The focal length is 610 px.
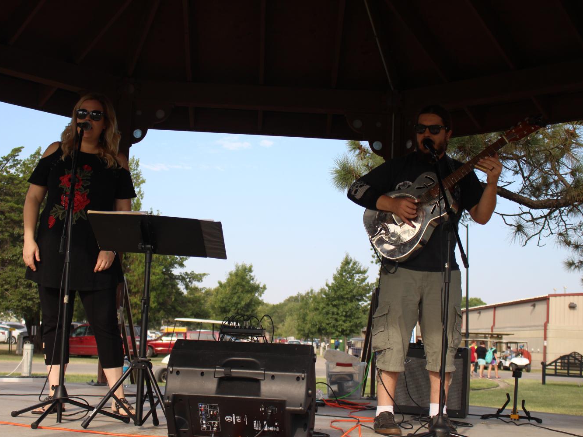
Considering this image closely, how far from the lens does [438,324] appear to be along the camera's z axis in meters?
3.59

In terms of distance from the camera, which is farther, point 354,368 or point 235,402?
point 354,368

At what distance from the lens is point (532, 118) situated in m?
3.58

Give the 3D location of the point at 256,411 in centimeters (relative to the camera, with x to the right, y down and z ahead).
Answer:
(-16, 87, 276)

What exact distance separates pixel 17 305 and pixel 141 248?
2387 centimetres

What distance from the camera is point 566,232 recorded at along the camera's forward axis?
10291mm

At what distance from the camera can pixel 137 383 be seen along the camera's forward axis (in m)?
3.34

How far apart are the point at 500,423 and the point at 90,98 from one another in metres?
3.49

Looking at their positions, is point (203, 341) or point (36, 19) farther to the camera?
point (36, 19)

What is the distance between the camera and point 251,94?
6037mm

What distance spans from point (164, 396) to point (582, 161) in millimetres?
8524

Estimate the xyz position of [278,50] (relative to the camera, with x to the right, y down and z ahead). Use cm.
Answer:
(-12, -163, 598)

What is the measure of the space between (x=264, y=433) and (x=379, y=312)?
3.84 feet

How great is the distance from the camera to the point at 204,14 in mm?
5712

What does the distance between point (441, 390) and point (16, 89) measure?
4.78 metres

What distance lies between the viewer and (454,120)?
6565mm

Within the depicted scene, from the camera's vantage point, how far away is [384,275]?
373cm

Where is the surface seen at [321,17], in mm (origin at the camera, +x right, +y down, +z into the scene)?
(285, -1903, 5811)

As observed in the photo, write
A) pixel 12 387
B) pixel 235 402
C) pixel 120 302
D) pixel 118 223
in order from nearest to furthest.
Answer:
pixel 235 402
pixel 118 223
pixel 12 387
pixel 120 302

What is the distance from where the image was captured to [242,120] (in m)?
6.58

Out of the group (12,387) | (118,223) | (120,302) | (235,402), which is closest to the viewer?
(235,402)

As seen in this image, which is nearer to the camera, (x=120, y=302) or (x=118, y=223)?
(x=118, y=223)

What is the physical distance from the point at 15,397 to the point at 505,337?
170 ft
